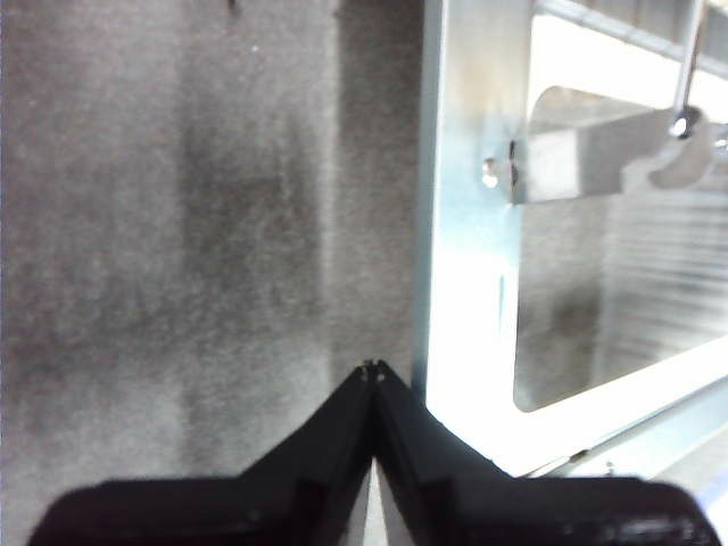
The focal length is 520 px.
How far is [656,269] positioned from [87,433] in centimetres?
24.7

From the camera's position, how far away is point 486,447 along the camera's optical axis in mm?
159

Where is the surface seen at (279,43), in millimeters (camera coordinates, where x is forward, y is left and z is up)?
(138, 25, 61)

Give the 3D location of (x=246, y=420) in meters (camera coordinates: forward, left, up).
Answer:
(0.151, 0.037, -0.043)

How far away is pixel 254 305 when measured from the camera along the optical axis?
14.6 centimetres

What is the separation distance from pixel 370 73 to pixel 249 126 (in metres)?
0.042

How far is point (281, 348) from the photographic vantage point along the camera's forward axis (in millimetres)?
154

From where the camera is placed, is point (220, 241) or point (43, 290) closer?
point (43, 290)

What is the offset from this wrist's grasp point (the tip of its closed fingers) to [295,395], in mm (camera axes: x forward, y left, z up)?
(36, 25, -8)

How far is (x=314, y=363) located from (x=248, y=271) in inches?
1.48

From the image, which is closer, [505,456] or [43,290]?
[43,290]

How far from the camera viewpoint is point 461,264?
138 millimetres

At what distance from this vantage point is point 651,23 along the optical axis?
0.199 meters

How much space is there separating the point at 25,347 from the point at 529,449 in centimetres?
14.9

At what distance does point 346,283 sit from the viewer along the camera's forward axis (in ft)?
0.536

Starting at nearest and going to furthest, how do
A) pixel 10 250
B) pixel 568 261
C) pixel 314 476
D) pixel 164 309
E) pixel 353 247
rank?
pixel 314 476, pixel 10 250, pixel 164 309, pixel 353 247, pixel 568 261

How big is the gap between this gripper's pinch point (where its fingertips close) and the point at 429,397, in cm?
1.7

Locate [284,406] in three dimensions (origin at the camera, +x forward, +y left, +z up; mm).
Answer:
(158, 27, -41)

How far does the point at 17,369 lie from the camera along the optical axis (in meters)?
0.116

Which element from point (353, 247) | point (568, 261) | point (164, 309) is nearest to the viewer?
point (164, 309)

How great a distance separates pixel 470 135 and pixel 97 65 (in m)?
0.090

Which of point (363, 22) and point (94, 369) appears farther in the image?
point (363, 22)

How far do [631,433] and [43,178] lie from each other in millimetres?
207

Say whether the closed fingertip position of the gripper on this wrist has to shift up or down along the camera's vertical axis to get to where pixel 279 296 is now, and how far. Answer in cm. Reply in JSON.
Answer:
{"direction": "up", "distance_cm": 2.3}

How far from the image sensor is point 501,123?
0.478ft

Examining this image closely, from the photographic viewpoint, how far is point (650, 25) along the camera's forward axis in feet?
0.653

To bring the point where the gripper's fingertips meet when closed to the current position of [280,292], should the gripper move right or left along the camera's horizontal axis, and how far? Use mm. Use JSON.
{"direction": "left", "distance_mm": 28}
